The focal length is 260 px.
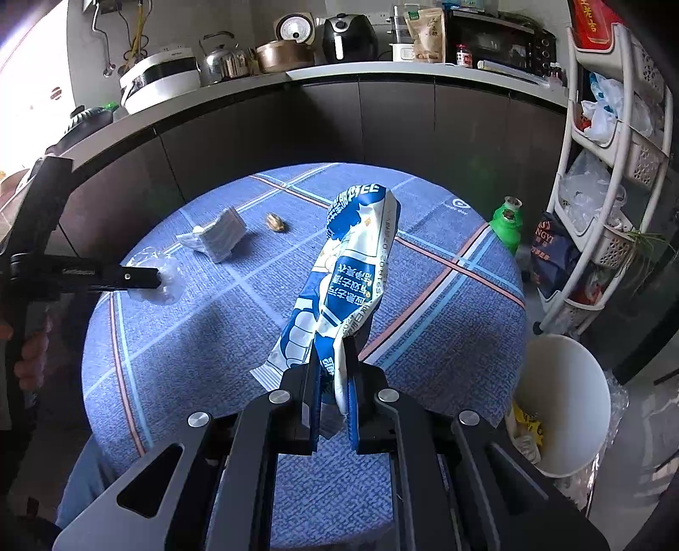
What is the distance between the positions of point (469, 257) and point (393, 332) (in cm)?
12.6

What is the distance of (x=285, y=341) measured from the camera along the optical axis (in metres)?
0.143

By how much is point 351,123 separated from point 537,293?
42.23 inches

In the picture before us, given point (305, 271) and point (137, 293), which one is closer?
point (137, 293)

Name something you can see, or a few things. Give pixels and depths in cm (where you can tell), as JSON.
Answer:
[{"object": "dark counter", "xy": [340, 106], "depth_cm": 91.5}, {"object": "white bin", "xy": [565, 407]}, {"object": "green bottle", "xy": [507, 225], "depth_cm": 68.1}, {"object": "white basket rack", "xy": [611, 170]}]

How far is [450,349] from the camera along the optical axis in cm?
18.1

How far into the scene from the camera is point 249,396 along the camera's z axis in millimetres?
173

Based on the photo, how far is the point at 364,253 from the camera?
0.115 meters

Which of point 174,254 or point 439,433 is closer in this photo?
point 439,433

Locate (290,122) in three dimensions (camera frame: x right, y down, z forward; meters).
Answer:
(-0.190, -0.740, 1.008)

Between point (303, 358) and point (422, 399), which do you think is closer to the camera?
point (303, 358)

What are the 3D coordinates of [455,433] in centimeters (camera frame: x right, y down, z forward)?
(3.5, 4.3, 6.0)

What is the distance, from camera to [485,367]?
16.4cm

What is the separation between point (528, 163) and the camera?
75.8 cm

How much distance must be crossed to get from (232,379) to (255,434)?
0.460ft

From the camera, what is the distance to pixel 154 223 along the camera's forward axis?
553mm

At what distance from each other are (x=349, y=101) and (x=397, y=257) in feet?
3.168

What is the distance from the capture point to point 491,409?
141mm
